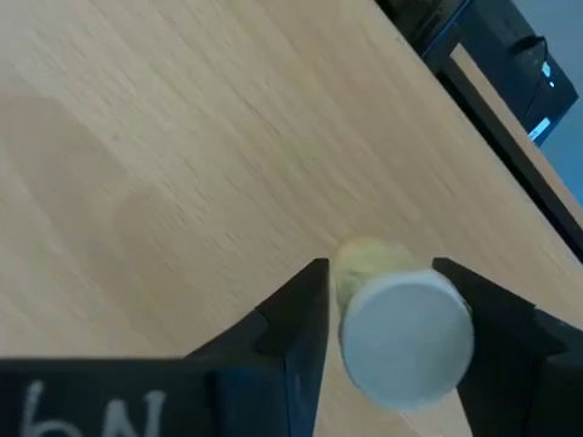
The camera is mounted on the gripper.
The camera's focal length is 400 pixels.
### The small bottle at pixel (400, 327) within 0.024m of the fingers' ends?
No.

